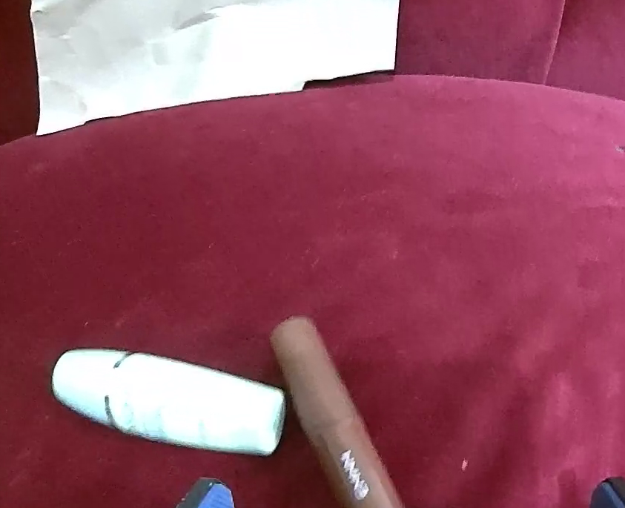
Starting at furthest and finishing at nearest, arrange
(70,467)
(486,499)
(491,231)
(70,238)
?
(70,238) > (491,231) > (70,467) > (486,499)

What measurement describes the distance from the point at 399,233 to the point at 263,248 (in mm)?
59

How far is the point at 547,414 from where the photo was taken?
13.1 centimetres

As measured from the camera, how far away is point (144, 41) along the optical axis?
1.067ft

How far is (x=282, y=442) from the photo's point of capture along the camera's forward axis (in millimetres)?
140

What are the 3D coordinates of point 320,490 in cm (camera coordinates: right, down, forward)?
(0.0, 7.2, 12.7)

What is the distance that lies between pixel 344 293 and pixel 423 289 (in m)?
0.031

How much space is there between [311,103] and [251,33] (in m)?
0.088

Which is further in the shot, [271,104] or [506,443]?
[271,104]

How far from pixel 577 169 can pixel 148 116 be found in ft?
0.944

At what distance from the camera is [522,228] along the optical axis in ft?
0.620

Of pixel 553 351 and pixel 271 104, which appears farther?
pixel 271 104

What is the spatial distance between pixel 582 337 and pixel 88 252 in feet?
0.765

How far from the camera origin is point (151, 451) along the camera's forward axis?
14.4cm

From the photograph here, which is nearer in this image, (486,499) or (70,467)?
(486,499)

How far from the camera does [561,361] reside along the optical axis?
0.469 feet

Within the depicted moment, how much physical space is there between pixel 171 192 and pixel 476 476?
0.202 m

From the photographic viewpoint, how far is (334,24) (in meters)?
0.306

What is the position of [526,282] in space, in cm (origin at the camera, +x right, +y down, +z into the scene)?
(8.5, 1.0, 16.8)

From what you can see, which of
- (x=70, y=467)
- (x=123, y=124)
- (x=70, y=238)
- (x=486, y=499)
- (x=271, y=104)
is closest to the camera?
(x=486, y=499)

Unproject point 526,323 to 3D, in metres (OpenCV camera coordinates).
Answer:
(0.079, 0.024, 0.156)

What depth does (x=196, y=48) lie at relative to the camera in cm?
32.2

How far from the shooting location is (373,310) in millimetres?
169
